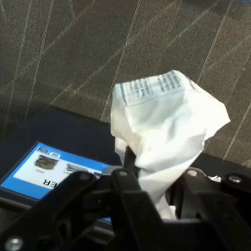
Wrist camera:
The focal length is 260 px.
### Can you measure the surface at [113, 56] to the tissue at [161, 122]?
93.0cm

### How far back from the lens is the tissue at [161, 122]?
13.0cm

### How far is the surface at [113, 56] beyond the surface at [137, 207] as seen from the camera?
92.4cm

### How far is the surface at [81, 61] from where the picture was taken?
102.4cm

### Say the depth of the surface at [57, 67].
103.3cm

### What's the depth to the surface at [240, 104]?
105.5cm

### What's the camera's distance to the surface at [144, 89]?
14.1cm

